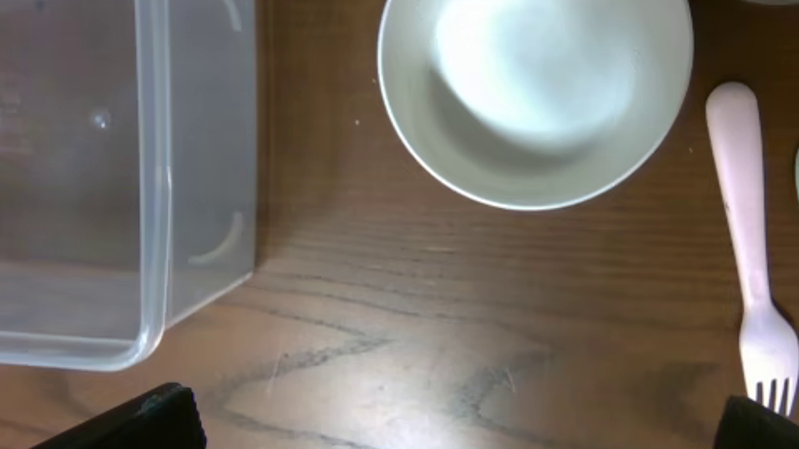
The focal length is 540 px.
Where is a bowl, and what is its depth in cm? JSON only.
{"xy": [536, 64], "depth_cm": 24.8}
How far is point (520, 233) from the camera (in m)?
0.26
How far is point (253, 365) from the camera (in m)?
0.29
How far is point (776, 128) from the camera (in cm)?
24.1
